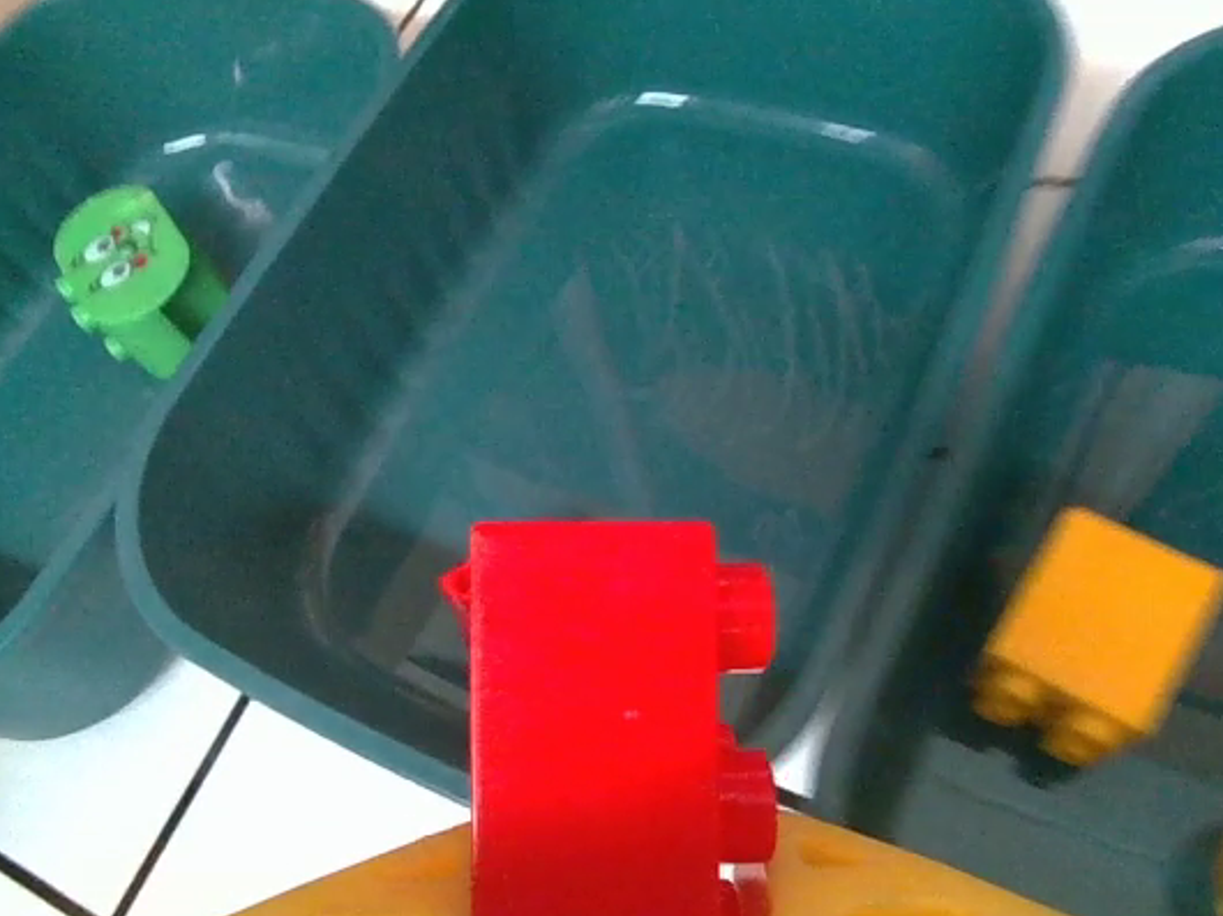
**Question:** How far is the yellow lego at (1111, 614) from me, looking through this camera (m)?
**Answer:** 0.183 meters

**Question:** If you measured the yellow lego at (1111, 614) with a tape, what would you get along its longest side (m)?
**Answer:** 0.050 meters

